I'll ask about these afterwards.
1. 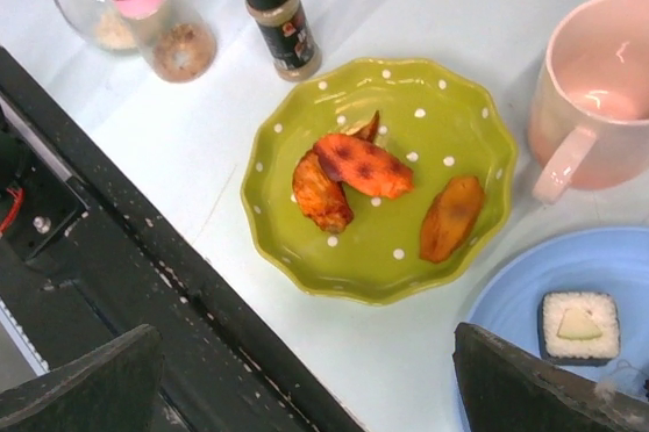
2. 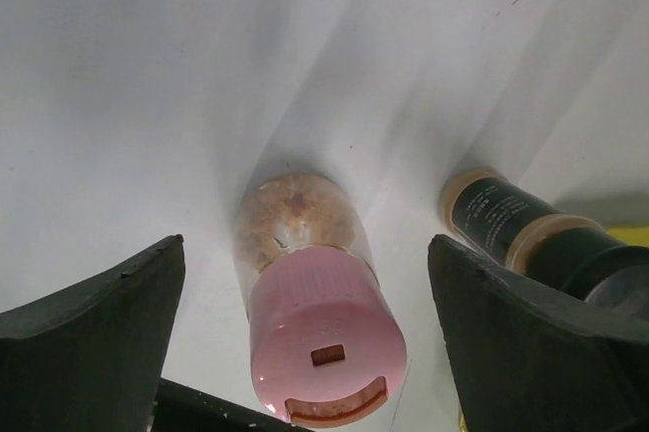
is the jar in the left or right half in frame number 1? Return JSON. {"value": "left"}
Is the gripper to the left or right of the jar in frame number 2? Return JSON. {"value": "left"}
